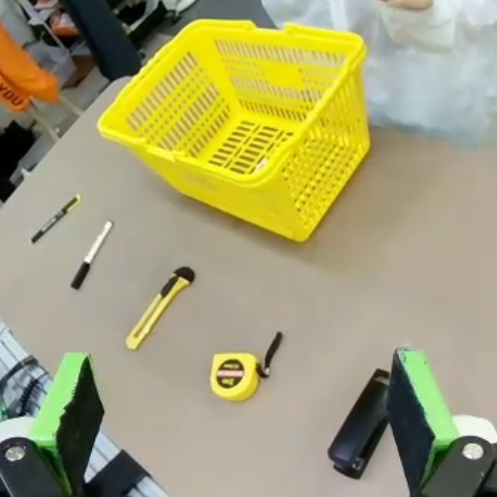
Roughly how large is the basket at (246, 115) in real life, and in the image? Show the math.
Physical span ≈ 29.9 cm
Opposite edges: (192, 196), (308, 28)
Apparent span = √((308 - 192)² + (196 - 28)²) = 204 px
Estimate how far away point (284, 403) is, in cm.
61.0
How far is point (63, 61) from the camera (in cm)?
335.4
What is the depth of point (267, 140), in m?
0.89
